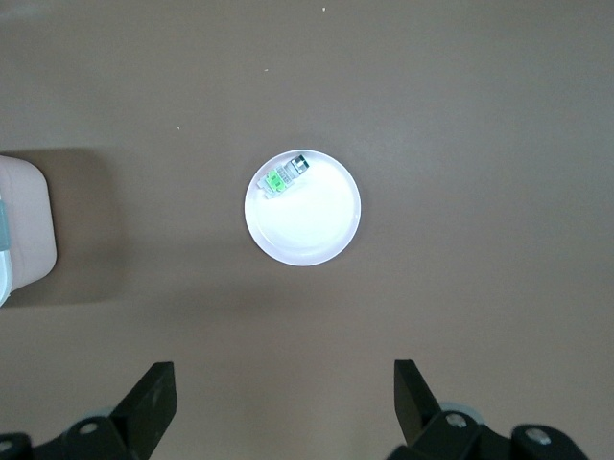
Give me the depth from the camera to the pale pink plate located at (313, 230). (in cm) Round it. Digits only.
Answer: 61
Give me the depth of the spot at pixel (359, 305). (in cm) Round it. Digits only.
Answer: 63
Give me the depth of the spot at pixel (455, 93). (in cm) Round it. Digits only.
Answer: 59
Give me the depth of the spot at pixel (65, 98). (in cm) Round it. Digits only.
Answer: 59
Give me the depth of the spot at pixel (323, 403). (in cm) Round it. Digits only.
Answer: 65
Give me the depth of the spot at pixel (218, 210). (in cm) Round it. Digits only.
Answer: 61
